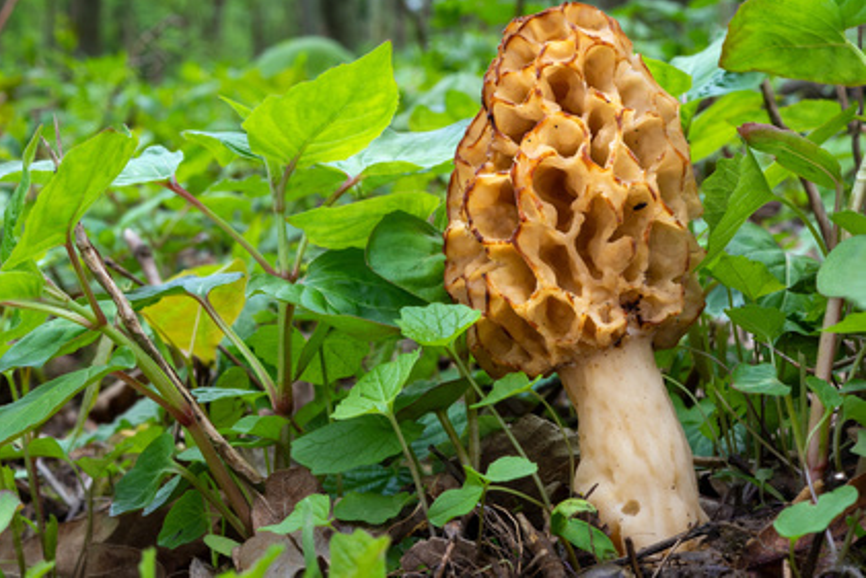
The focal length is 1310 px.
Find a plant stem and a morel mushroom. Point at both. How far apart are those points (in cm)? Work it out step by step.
Plant stem: at (221, 225), depth ≈ 31.7 cm
Morel mushroom: at (585, 254), depth ≈ 29.8 cm
Gap across the image ≈ 8.5 cm
Depth gap = 31.7 − 29.8 = 1.9 cm
Straight-line distance = √(gap across the image² + depth gap²) = √(8.5² + 1.9²) = 8.7 cm
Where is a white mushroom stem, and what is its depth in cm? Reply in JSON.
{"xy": [632, 445], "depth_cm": 29.1}
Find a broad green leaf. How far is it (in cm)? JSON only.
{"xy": [340, 289], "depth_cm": 29.8}
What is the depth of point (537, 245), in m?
0.293
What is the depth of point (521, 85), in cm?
30.3
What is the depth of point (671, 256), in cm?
29.8
